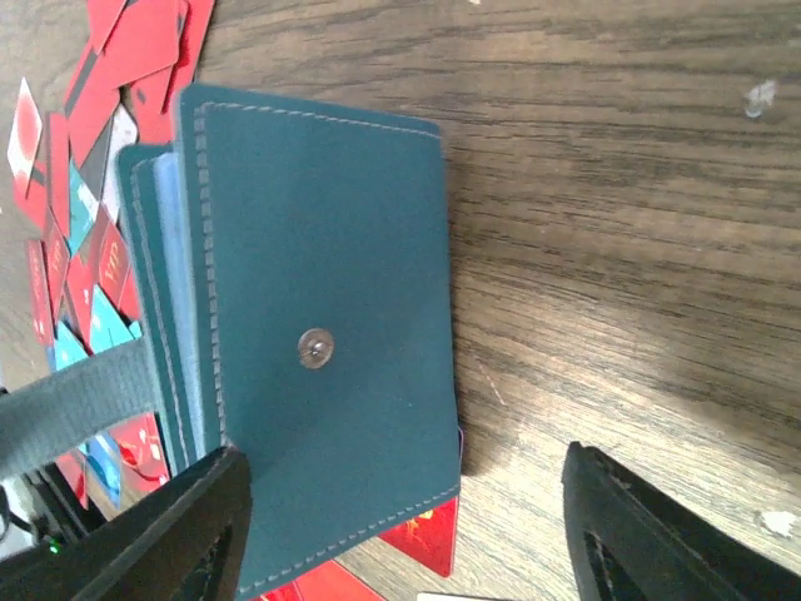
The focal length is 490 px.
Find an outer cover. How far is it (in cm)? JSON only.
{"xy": [316, 205], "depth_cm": 10.1}
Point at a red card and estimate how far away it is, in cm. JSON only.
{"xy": [40, 299], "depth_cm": 41.7}
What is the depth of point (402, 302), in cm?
12.2
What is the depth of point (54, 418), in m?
0.10
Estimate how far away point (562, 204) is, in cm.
12.2
